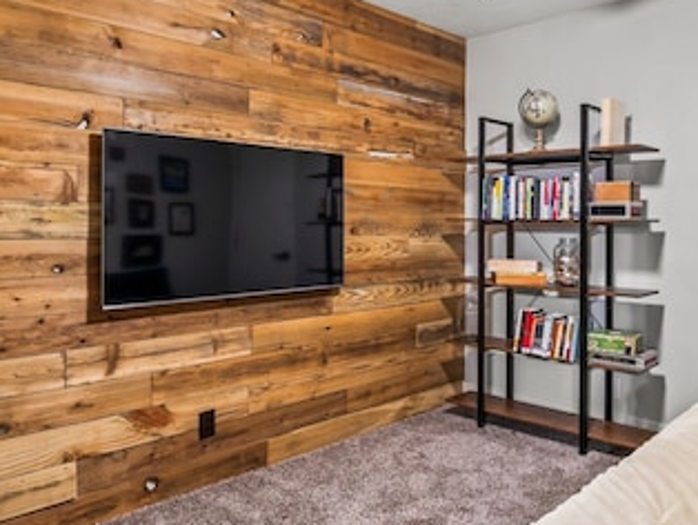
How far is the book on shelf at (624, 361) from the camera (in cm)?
333.1
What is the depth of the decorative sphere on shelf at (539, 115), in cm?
385.9
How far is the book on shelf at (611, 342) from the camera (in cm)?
335.5
